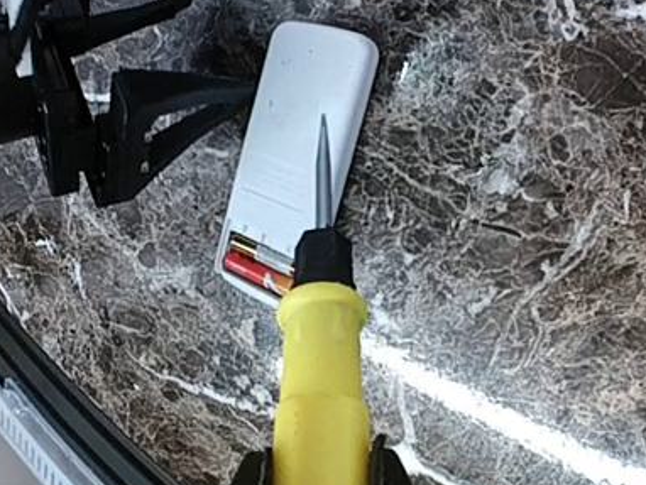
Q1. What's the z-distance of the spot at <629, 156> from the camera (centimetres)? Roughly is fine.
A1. 20cm

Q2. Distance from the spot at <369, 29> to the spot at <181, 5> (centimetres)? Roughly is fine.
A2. 11cm

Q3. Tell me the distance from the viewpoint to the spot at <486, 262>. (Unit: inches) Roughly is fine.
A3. 9in

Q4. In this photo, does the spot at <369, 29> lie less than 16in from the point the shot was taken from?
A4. Yes

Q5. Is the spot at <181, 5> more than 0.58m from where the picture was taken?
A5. No

